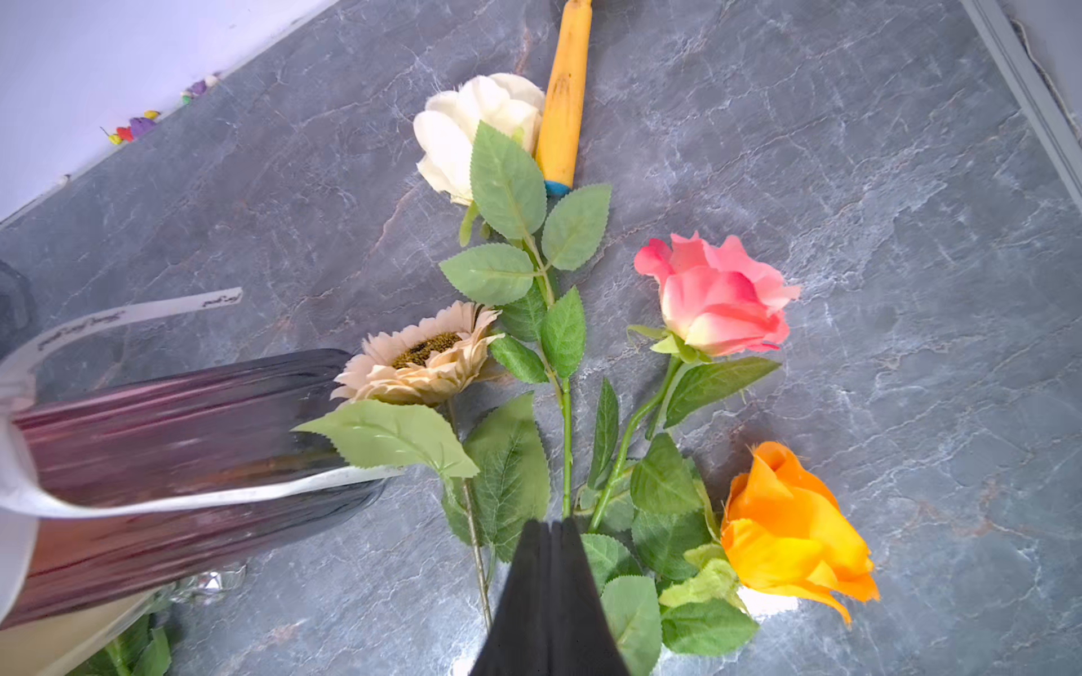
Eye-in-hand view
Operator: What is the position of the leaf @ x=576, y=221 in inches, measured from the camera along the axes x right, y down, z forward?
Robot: (0.7, -2.1, 8.2)
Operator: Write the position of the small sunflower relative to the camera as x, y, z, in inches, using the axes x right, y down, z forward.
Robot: (-2.6, 0.9, 7.4)
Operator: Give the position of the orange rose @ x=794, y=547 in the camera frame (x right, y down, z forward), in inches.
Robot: (4.2, 3.5, 6.4)
